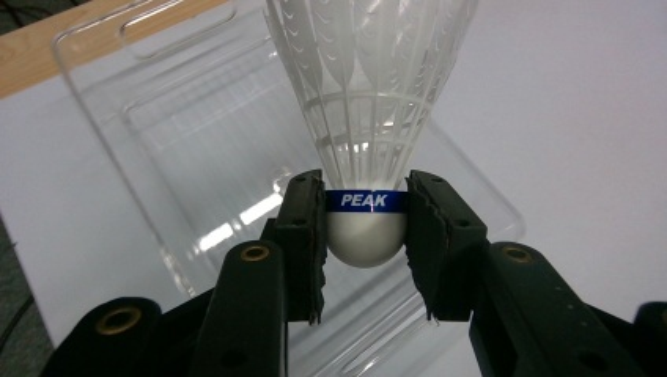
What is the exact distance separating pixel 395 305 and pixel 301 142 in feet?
0.46

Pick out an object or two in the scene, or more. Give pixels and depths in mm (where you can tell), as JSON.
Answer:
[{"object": "clear tray", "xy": [159, 118]}, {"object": "white shuttlecock", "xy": [370, 118], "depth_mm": 89}]

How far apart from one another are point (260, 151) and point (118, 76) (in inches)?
5.50

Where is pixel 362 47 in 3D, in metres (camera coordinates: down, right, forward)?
(-0.034, 0.007, 0.083)

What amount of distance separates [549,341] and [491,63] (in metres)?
0.31

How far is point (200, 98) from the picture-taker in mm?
281

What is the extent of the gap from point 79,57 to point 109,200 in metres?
0.14

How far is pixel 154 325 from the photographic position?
5.8 cm

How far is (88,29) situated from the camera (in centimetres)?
29.7

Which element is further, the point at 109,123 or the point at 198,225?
the point at 109,123

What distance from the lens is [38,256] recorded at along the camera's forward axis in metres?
0.23

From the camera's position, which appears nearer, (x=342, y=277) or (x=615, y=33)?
(x=342, y=277)

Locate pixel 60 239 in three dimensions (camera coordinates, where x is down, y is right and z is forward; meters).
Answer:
(0.036, -0.188, 0.234)

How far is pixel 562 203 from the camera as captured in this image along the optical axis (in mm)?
262

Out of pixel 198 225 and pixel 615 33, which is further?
pixel 615 33

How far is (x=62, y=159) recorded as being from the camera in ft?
0.84

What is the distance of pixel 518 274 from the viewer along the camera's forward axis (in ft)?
0.21

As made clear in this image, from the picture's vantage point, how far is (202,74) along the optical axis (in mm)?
289
